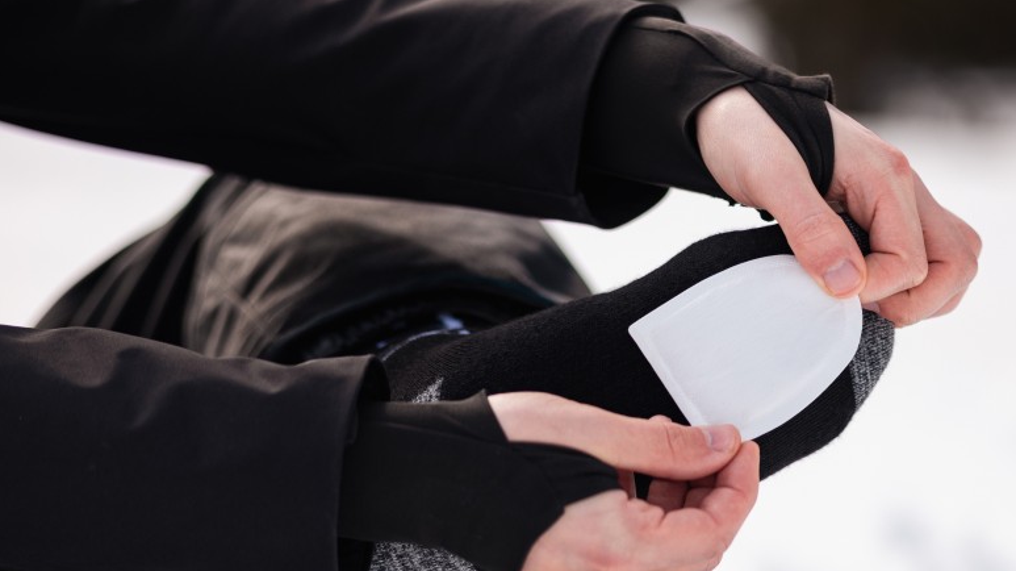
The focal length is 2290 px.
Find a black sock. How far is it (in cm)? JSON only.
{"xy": [614, 359], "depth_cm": 86.6}
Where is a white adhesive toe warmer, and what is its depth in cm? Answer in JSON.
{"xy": [749, 344], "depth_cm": 86.7}
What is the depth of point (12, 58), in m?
1.054
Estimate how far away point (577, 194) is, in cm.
97.7
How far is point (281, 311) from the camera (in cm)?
100.6
